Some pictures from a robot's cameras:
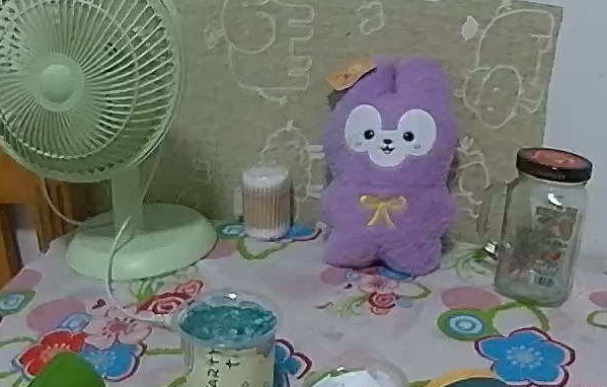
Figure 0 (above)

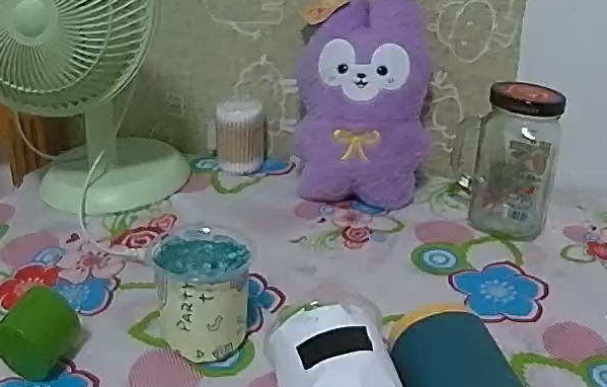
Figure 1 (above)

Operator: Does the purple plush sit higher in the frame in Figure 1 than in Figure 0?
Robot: Yes
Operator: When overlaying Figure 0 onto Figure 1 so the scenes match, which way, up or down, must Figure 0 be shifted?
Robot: Up
